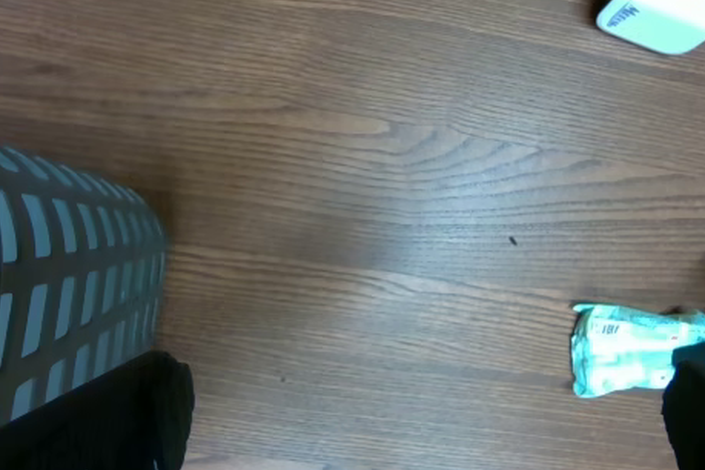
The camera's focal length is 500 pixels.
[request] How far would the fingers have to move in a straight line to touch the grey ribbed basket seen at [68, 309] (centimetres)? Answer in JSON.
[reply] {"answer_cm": 19.3}
